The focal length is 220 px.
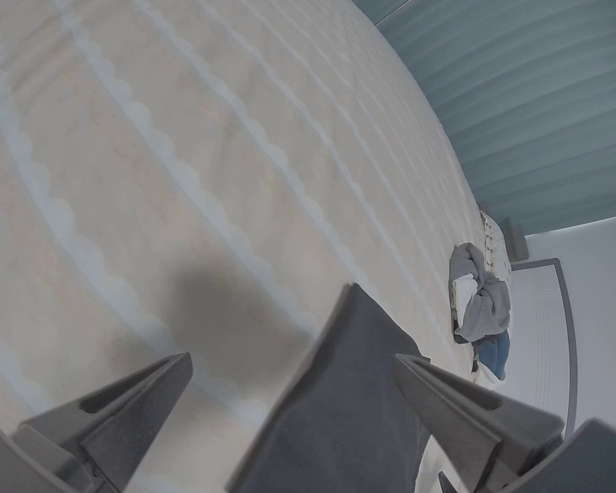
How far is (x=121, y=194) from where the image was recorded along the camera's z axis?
9.7 centimetres

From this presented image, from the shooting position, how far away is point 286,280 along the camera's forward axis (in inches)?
6.31

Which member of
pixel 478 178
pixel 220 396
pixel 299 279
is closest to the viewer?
pixel 220 396

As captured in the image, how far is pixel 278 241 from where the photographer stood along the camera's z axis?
6.40 inches

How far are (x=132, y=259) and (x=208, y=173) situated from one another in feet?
0.244

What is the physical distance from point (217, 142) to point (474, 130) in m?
1.546

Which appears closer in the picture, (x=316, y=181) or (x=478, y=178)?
(x=316, y=181)

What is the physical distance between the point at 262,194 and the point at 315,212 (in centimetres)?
5.3

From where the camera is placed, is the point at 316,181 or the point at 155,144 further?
the point at 316,181

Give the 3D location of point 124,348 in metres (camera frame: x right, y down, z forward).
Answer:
(-0.095, 0.053, 0.084)

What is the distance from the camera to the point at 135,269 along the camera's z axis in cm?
9.7

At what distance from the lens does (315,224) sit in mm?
190

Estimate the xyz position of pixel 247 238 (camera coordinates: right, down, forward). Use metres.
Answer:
(-0.041, -0.006, 0.146)

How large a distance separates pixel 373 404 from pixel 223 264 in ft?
0.621

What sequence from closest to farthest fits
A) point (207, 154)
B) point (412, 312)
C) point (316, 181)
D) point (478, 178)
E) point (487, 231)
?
point (207, 154)
point (316, 181)
point (412, 312)
point (487, 231)
point (478, 178)

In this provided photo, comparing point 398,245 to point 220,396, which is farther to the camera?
point 398,245

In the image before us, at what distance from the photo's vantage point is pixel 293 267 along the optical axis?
0.167 m

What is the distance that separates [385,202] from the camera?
0.283 meters

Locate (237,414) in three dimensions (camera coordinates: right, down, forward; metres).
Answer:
(-0.044, 0.108, 0.113)

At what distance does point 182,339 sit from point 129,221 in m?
0.073

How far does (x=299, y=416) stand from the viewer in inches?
5.09

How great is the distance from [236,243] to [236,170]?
55 millimetres

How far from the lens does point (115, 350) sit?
0.263 ft
